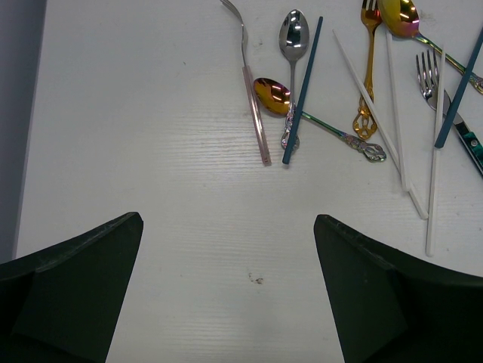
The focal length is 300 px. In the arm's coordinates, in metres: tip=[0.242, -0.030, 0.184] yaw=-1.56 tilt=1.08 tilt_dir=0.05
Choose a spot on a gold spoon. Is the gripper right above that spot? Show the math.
Gold spoon: at (400, 15)
Spot straight below the gripper: (245, 232)
Offset right in the image ≈ 0.171 m
Offset up in the image ≈ 0.232 m
Image right, in the arm's axes = (cos(yaw), sin(yaw)) = (cos(-1.56), sin(-1.56)) = (0.011, -1.000)
Image up, in the arm's axes = (-sin(yaw), cos(yaw)) = (1.000, 0.011)
Move = offset right × image right + offset up × image up = 0.171 × (0.011, -1.000) + 0.232 × (1.000, 0.011) = (0.234, -0.168) m
Target = tip + move = (0.242, -0.030) + (0.234, -0.168) = (0.476, -0.198) m
Length of the move = √(0.234² + (-0.168)²) = 0.288 m
Lined up (within 0.02 m)? 0.288 ≥ 0.02, so no
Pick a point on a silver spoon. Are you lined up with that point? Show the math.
Silver spoon: at (294, 35)
Spot straight below the gripper: (245, 232)
Offset right in the image ≈ 0.056 m
Offset up in the image ≈ 0.217 m
Image right, in the arm's axes = (cos(yaw), sin(yaw)) = (cos(-1.56), sin(-1.56)) = (0.011, -1.000)
Image up, in the arm's axes = (-sin(yaw), cos(yaw)) = (1.000, 0.011)
Move = offset right × image right + offset up × image up = 0.056 × (0.011, -1.000) + 0.217 × (1.000, 0.011) = (0.218, -0.054) m
Target = tip + move = (0.242, -0.030) + (0.218, -0.054) = (0.460, -0.084) m
Length of the move = √(0.218² + (-0.054)²) = 0.225 m
Lined up (within 0.02 m)? 0.225 ≥ 0.02, so no
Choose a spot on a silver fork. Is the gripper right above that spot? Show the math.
Silver fork: at (247, 72)
Spot straight below the gripper: (245, 232)
Offset right in the image ≈ 0.002 m
Offset up in the image ≈ 0.183 m
Image right, in the arm's axes = (cos(yaw), sin(yaw)) = (cos(-1.56), sin(-1.56)) = (0.011, -1.000)
Image up, in the arm's axes = (-sin(yaw), cos(yaw)) = (1.000, 0.011)
Move = offset right × image right + offset up × image up = 0.002 × (0.011, -1.000) + 0.183 × (1.000, 0.011) = (0.183, 0.000) m
Target = tip + move = (0.242, -0.030) + (0.183, 0.000) = (0.425, -0.030) m
Length of the move = √(0.183² + 0.000²) = 0.183 m
Lined up (within 0.02 m)? 0.183 ≥ 0.02, so no
